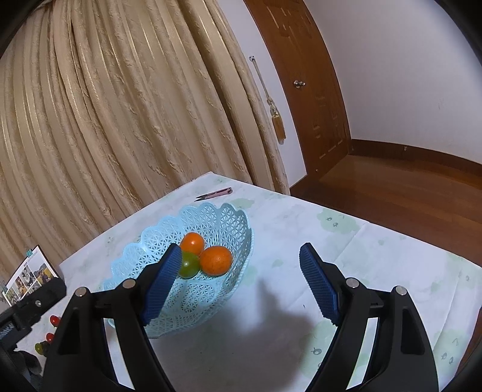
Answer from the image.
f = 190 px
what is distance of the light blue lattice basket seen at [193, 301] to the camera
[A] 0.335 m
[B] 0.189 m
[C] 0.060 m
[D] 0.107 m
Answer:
[B]
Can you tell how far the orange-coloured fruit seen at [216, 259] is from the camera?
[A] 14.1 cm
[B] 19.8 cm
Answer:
[B]
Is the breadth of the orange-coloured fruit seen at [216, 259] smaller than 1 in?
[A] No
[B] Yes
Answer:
[A]
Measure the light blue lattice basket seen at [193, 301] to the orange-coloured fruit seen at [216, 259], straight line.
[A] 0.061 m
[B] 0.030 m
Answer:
[A]
